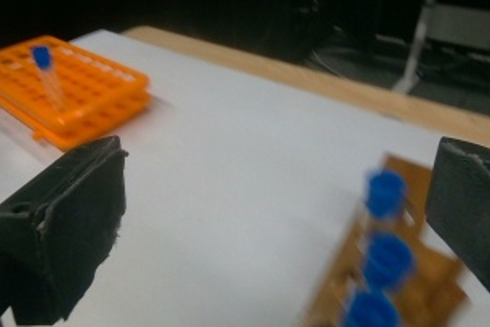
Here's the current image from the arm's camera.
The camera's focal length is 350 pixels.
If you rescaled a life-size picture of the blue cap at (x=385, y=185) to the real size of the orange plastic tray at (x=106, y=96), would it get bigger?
yes

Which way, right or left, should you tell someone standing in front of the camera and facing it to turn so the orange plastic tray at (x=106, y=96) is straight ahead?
right

